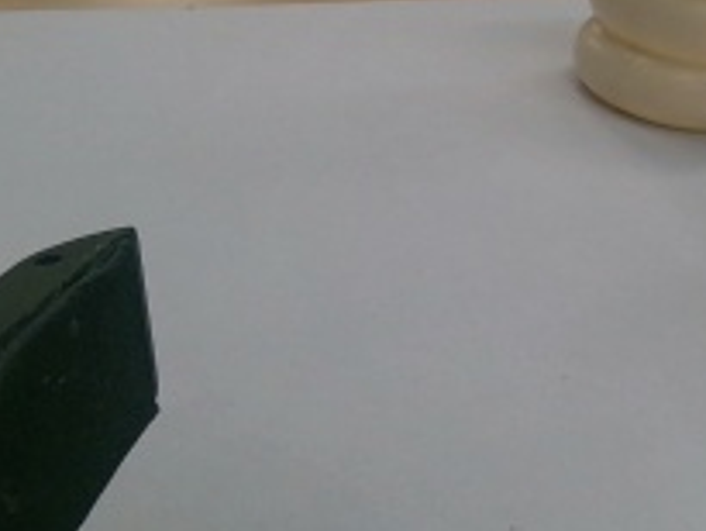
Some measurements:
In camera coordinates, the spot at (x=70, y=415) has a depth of 0.077 m.
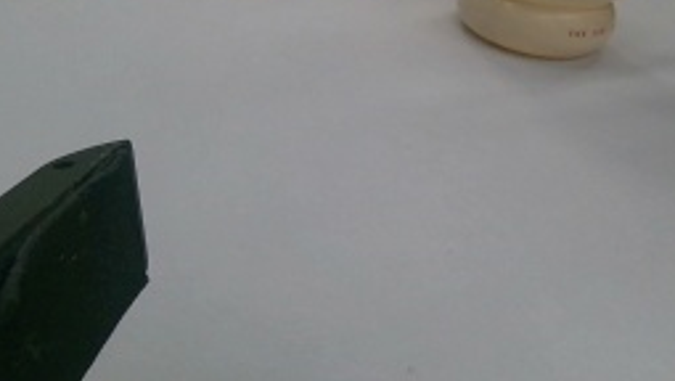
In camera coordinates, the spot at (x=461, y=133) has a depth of 0.271 m.
